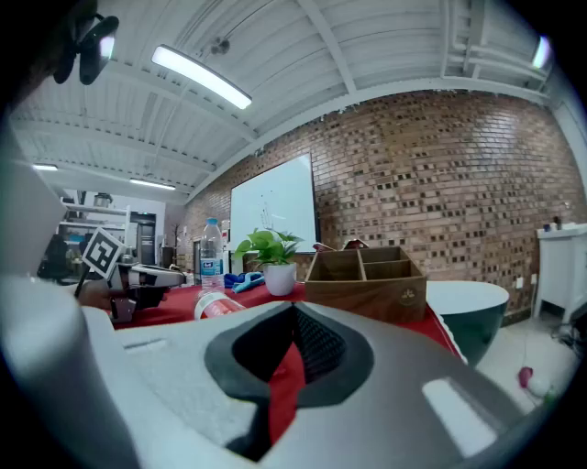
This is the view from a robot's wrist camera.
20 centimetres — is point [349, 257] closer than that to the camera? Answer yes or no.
no
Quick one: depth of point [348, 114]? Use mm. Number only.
1320
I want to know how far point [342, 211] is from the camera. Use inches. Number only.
52.1
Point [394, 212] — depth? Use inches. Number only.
42.0
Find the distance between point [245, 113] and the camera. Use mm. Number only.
1757
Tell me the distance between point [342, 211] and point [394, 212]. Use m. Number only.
0.487
